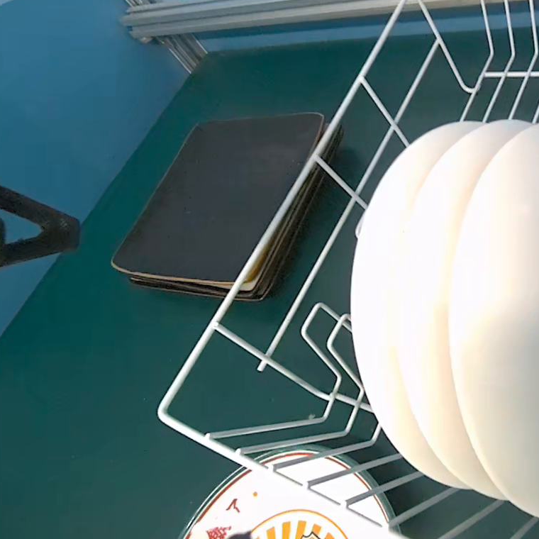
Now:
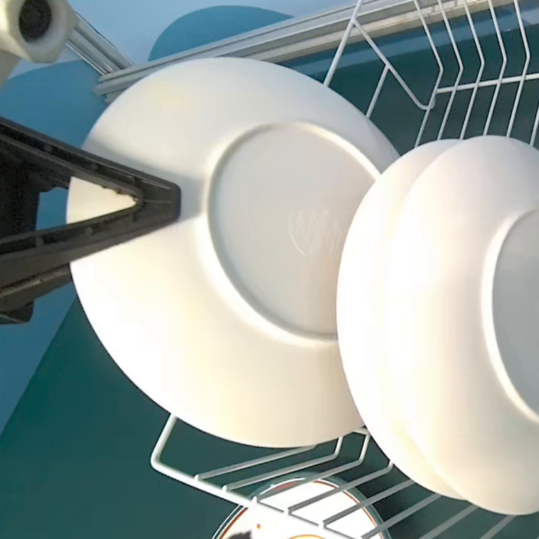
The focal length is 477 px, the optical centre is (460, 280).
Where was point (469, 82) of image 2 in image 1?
[520, 70]
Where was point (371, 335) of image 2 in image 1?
[434, 312]
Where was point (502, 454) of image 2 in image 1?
out of view
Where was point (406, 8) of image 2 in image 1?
out of view
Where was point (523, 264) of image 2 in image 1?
out of view
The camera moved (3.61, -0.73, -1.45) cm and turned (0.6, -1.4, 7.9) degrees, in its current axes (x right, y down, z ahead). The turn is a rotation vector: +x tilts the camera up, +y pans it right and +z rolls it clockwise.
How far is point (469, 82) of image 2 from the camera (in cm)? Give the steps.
In image 1: (520, 70)
Lens distortion: small, but non-square pixels can throw off triangulation
Depth by eye ≈ 51.8 cm
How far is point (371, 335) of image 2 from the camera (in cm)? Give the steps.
In image 1: (434, 312)
Lens distortion: small
Without the rotation = (434, 312) rotated by (-0.6, 1.4, -7.9) degrees = (451, 319)
Shift in x = 451 - 371 = 80 px
Pixels from centre = 451 - 460 = -9 px
Depth = (focal length · move right - pixels from centre · move ahead) / shift = (477 · 3.61 - (-9) · (-1.45)) / 80 = (1721.97 - 13.05) / 80 = 1708.92 / 80 = 21.4 cm
